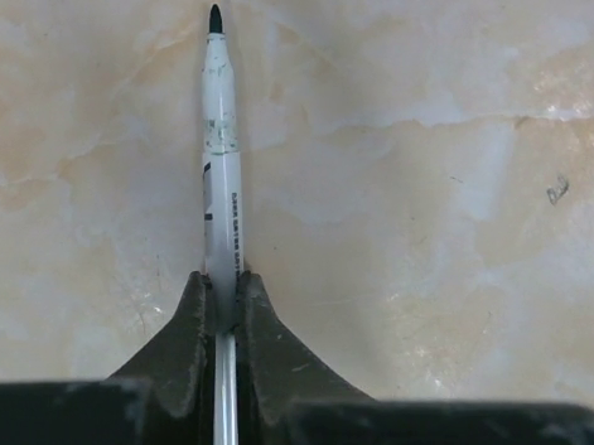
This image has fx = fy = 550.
The surface at (539, 352) sits 15.2 centimetres from the camera.
From the lens, the surface at (308, 221) is about 14.8 centimetres away.
The estimated distance from the surface at (529, 124) to the surface at (11, 35) is 13.8 centimetres.
Seen from the camera, the surface at (29, 329) lies at a depth of 15.9 centimetres.
Relative to the camera, the surface at (11, 35) sits at a depth of 14.1 centimetres.
Between the surface at (273, 340) and the surface at (529, 124), the object deeper in the scene is the surface at (529, 124).
The camera sees the surface at (580, 192) at a depth of 14.3 centimetres.
